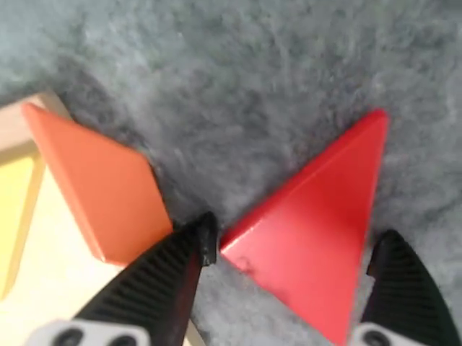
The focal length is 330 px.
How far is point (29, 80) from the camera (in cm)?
10.2
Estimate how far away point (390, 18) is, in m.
0.089
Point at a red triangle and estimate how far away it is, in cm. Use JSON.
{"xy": [310, 238], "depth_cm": 11.6}
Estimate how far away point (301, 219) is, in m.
0.113
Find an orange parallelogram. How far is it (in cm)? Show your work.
Pixel: (97, 191)
Endpoints: (60, 191), (136, 152)
Apparent span = √((136 - 60)² + (191 - 152)²) = 85 px
Real span ≈ 2.5 cm
Distance from the camera = focal length · real span / apparent span = 330 · 2.5 / 85 = 9.7 cm
